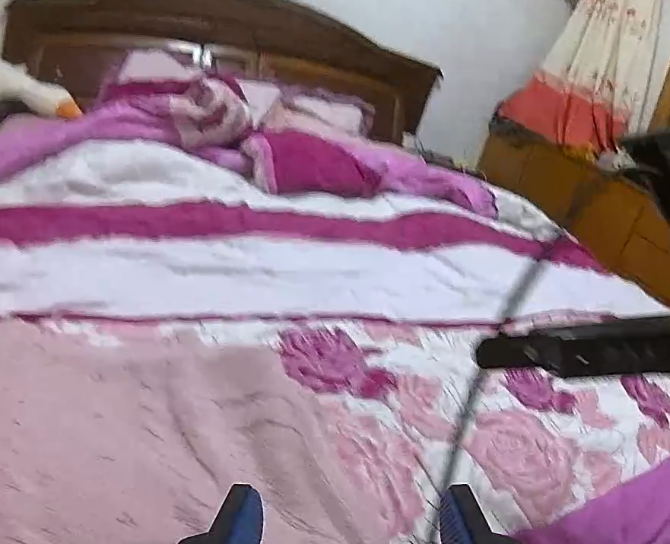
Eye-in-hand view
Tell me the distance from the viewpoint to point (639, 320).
16.8 centimetres.

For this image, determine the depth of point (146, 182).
77.9 centimetres.

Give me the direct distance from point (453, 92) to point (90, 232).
237.1 centimetres.

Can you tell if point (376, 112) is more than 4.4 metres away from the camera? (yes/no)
No.

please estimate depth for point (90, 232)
56.9 centimetres.

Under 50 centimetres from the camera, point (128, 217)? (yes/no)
No.

